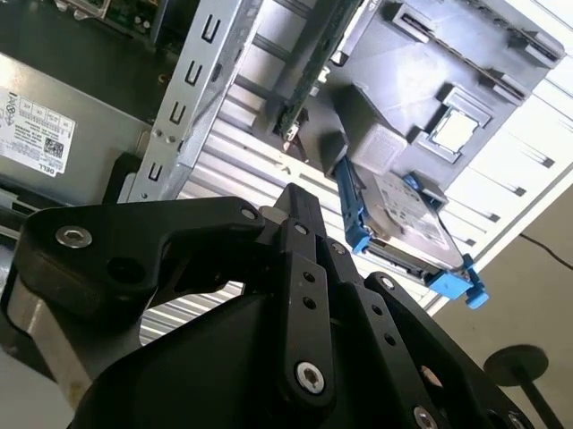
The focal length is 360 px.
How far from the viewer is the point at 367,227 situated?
0.244 m

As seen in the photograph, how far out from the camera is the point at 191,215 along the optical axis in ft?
0.312

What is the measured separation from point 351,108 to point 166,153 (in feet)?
0.550

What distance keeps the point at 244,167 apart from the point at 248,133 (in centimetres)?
3.8

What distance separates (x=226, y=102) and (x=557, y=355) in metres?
2.205

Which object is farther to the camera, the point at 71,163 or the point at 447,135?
the point at 447,135

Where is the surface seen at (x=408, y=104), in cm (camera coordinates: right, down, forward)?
(11.8, -10.5, 33.8)

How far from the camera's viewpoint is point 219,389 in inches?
2.37

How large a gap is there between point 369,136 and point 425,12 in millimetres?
163

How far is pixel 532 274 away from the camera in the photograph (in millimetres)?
1511

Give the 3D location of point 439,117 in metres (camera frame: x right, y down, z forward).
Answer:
(0.150, -0.094, 0.344)

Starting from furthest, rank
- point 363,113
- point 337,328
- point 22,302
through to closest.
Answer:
point 363,113
point 337,328
point 22,302

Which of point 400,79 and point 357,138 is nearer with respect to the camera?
point 357,138

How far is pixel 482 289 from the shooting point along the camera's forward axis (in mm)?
258

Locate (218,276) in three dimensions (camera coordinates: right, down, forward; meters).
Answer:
(-0.021, 0.019, 0.109)

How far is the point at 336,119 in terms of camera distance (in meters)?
0.347

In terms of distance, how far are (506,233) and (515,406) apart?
402mm

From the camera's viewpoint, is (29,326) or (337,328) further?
(337,328)

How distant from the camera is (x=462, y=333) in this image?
5.573 ft

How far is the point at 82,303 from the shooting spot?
2.53 inches

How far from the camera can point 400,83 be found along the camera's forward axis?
32.8 cm

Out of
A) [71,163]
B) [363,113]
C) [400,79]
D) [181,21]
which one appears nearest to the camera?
[181,21]

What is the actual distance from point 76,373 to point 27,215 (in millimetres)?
206
